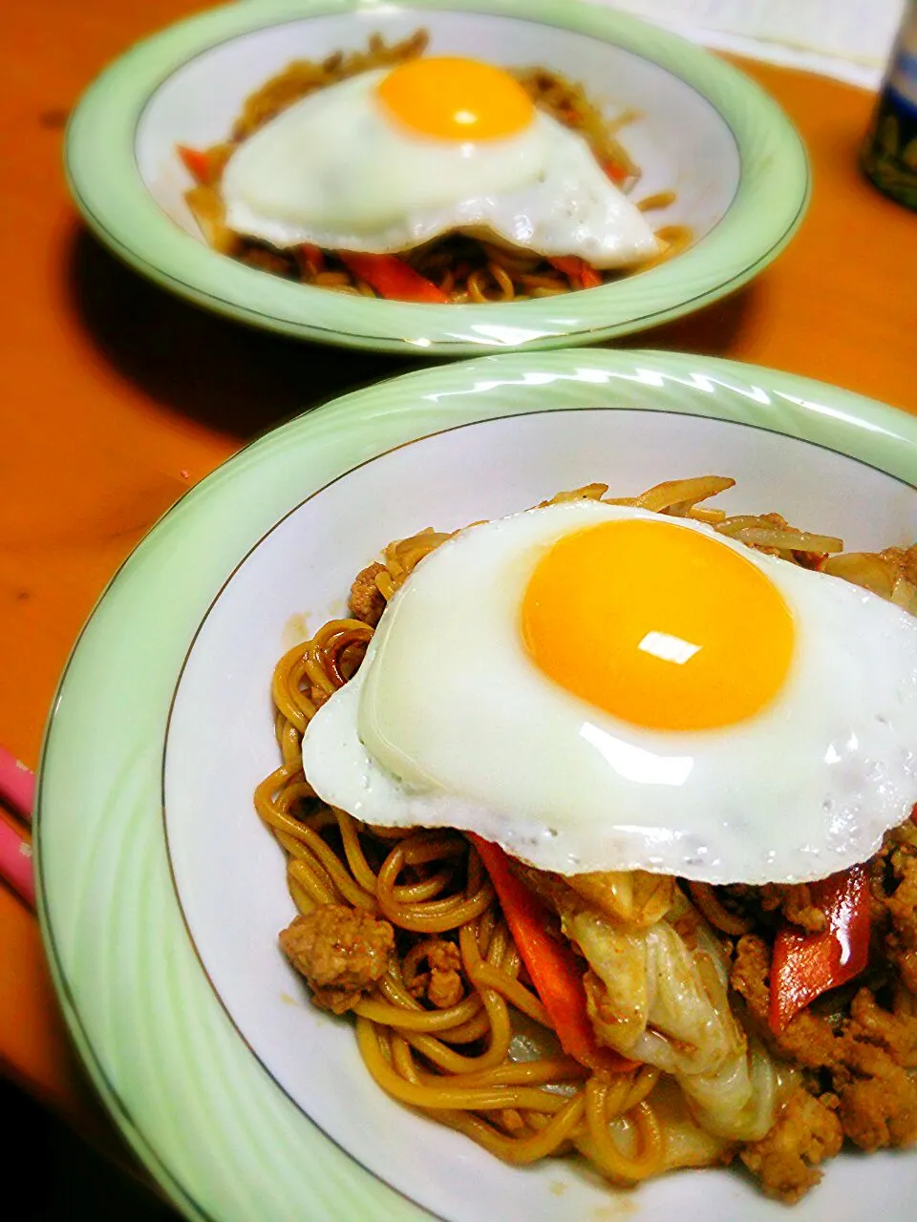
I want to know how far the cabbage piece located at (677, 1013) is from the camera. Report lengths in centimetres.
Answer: It's roughly 21.5 cm from the lens.
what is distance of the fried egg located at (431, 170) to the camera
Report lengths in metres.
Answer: It's about 0.361 m away.
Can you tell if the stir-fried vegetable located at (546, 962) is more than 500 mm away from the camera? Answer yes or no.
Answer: no
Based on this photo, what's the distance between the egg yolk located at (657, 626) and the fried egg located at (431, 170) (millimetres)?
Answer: roughly 182 mm
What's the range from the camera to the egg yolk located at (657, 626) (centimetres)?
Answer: Roughly 22.5 cm from the viewpoint.
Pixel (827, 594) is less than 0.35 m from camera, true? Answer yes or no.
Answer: yes
